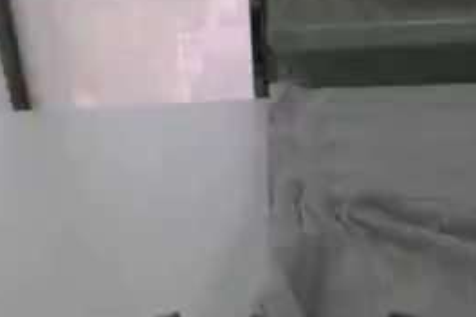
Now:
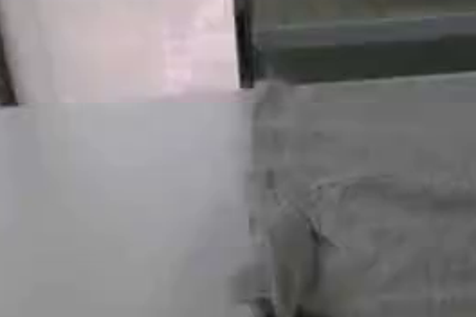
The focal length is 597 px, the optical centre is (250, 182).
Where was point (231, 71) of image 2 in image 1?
[244, 67]
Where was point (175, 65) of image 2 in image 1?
[188, 61]
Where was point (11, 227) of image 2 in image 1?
[26, 244]
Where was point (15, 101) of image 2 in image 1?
[26, 93]
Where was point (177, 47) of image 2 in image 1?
[190, 43]
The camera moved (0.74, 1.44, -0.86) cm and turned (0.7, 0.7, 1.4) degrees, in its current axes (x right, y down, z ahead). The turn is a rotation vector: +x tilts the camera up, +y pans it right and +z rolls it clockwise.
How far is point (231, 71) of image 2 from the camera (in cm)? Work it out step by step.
Match in image 1: (244, 67)
Lens distortion: small
Without the rotation = (244, 67) rotated by (-0.7, -0.7, -1.4) degrees = (234, 75)
Disparity in y = 75 - 71 = 4 px, too small to triangulate
Depth ≈ 165.7 cm
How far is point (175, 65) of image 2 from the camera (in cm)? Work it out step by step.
Match in image 1: (188, 61)
Lens distortion: small
Without the rotation = (188, 61) rotated by (-0.7, -0.7, -1.4) degrees = (178, 70)
Disparity in y = 70 - 65 = 5 px, too small to triangulate
Depth ≈ 166.4 cm
